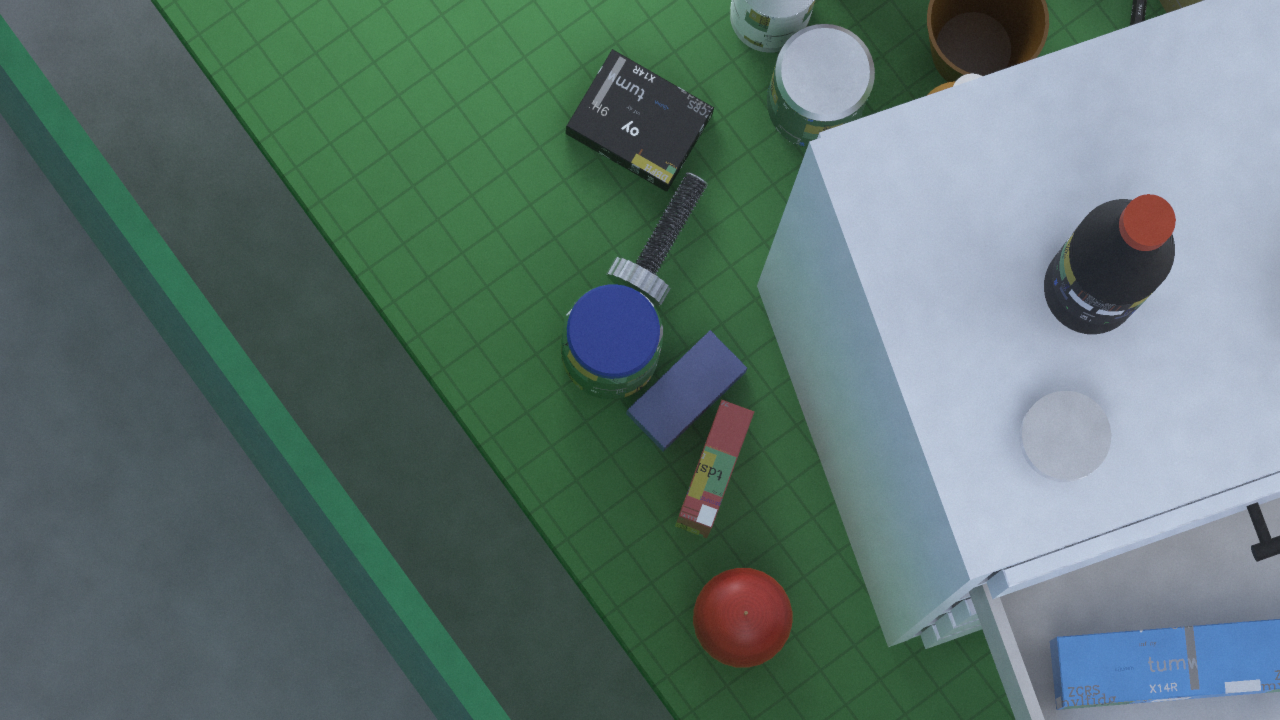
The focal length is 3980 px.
Seen from the camera, the bolt at [659, 244] lies at a depth of 3.01 m.
The 3D distance between the bolt at [659, 244] and the bottle at [1111, 263] comes to 0.73 m.
The camera sees the cup at [985, 34] at a depth of 3.08 m.
Measured from the camera, the closer of the point at [671, 179] and the bottle at [1111, 263] is the bottle at [1111, 263].
The distance between the lens and the block at [686, 391] is 3.01 m.
